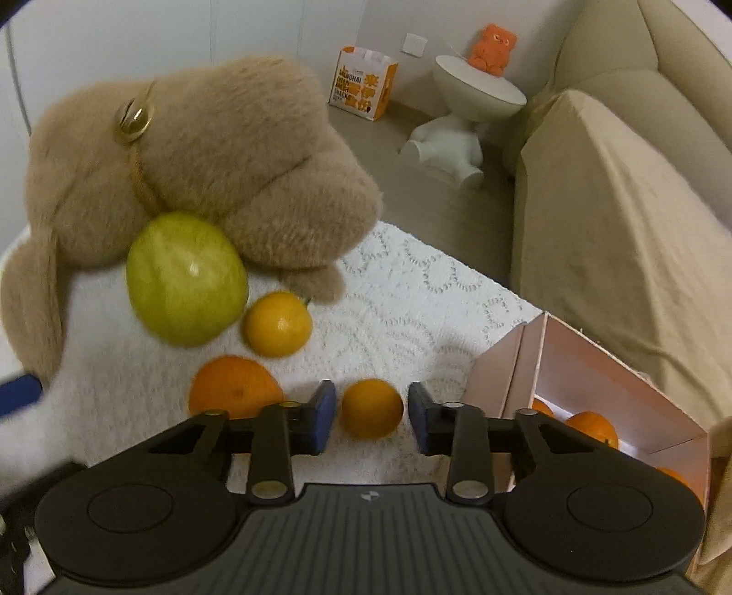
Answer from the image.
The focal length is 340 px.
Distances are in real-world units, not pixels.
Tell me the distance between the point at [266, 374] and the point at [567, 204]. 70.7 centimeters
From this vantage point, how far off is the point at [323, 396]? 11.5 centimeters
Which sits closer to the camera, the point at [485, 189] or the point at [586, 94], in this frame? the point at [586, 94]
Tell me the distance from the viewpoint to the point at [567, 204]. 61.2 centimeters
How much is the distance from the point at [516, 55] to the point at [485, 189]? 57.0 centimeters
